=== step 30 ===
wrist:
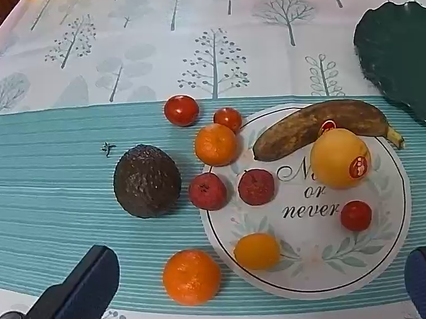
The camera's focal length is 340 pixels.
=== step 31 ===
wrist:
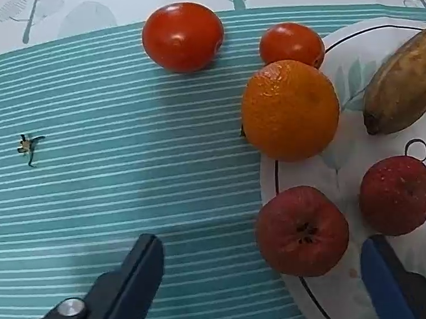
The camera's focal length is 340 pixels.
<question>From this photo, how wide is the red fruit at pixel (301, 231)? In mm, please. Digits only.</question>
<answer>33</answer>
